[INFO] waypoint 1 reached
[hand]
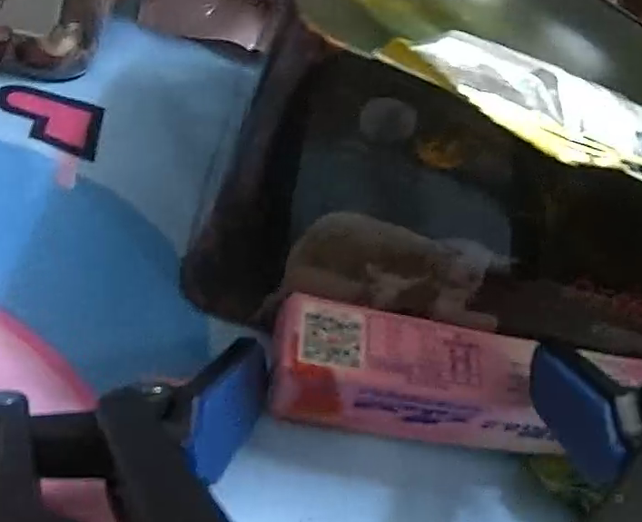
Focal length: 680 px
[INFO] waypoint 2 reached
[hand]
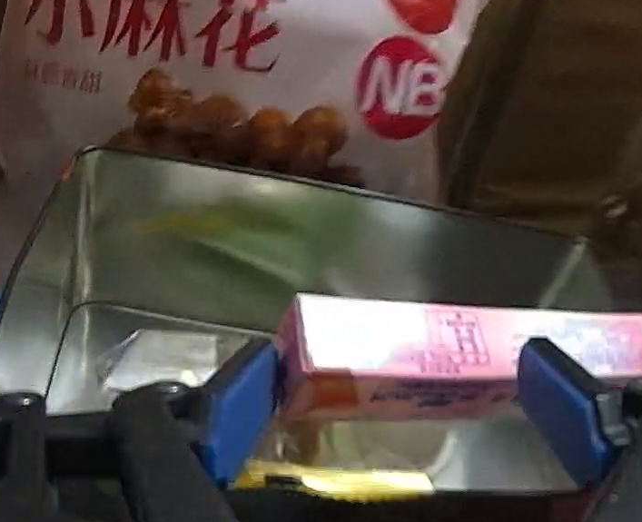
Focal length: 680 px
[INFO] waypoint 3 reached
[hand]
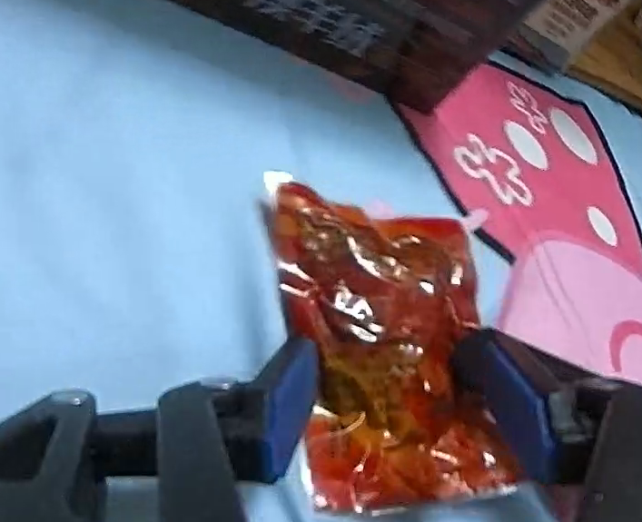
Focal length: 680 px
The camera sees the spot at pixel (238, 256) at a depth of 17.7cm.
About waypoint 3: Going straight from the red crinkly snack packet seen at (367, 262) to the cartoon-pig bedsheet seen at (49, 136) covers 8.9cm.
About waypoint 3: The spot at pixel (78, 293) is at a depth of 14.3cm.
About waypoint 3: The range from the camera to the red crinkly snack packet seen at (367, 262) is 18.1cm.
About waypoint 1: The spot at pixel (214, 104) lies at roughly 23.5cm from the camera.
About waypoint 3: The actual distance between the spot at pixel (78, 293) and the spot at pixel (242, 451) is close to 6.1cm.
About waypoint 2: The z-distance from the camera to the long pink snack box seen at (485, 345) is 15.6cm.
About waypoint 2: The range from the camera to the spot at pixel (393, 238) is 26.7cm.
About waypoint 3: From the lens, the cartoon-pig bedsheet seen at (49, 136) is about 15.7cm away.
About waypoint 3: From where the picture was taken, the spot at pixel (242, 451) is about 10.3cm away.
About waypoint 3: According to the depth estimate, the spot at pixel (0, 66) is 15.7cm from the camera.
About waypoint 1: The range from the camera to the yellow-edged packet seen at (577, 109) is 14.1cm.
